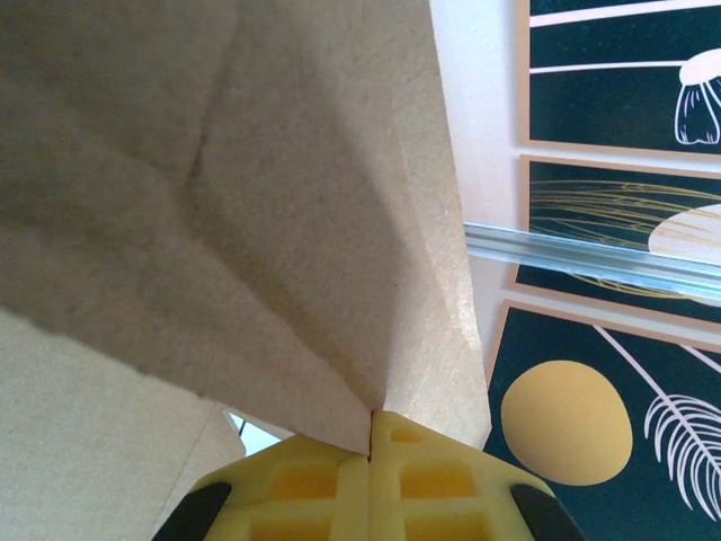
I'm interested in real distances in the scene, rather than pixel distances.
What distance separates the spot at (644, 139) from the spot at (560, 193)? About 14.6 cm.
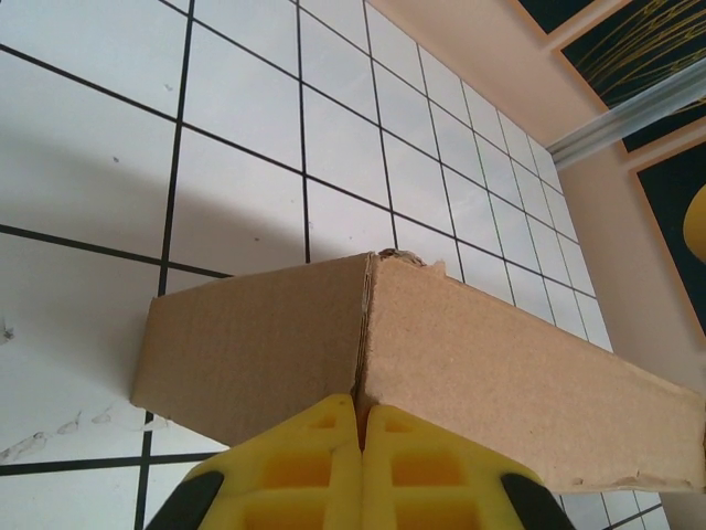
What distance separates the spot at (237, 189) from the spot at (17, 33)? About 13.9 cm.
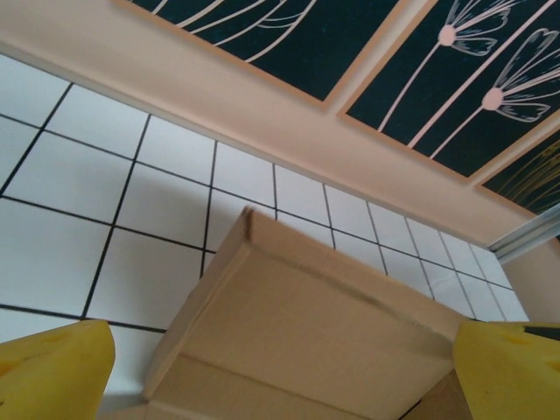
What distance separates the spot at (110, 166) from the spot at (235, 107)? About 21.3 cm.
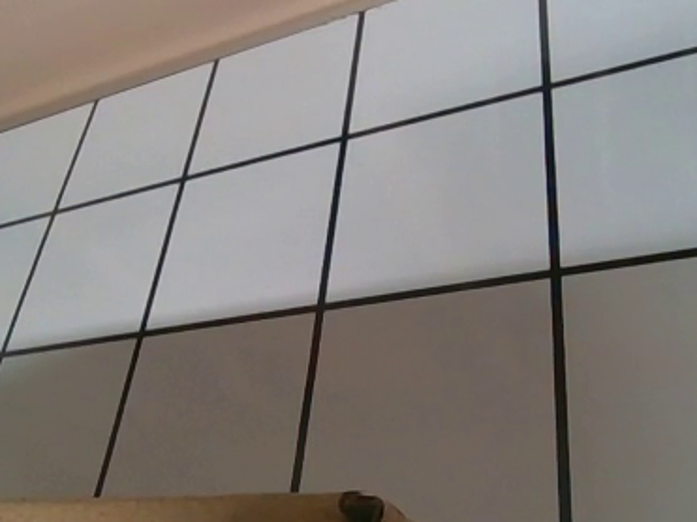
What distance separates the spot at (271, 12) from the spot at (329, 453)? About 30.4 cm.
